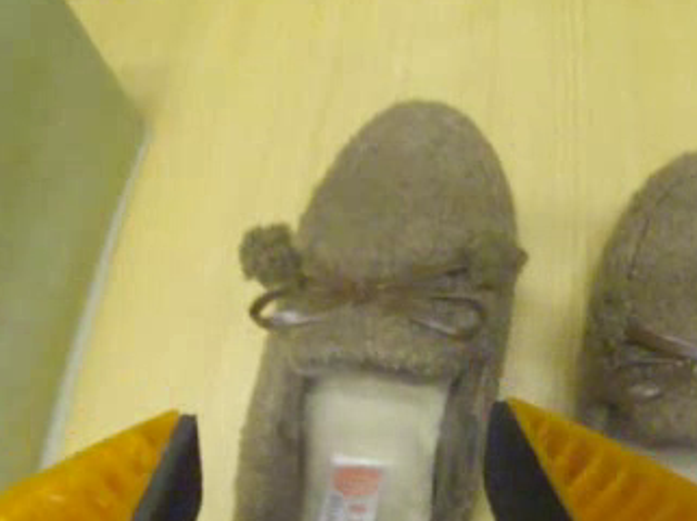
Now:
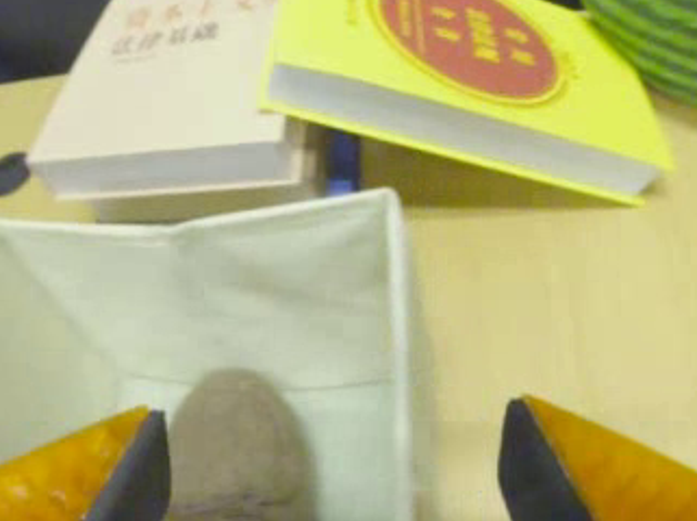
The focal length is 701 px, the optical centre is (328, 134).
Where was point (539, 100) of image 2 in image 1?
out of view
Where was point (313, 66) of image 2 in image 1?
out of view
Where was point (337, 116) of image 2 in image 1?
out of view
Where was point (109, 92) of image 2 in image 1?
out of view
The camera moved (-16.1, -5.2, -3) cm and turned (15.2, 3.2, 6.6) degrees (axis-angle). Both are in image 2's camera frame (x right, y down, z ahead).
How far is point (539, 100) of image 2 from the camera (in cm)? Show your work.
Same point in image 1: out of view, so can't triangulate
Depth ~ 40.8 cm
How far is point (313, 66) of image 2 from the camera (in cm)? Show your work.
Same point in image 1: out of view, so can't triangulate
Depth ~ 35.5 cm
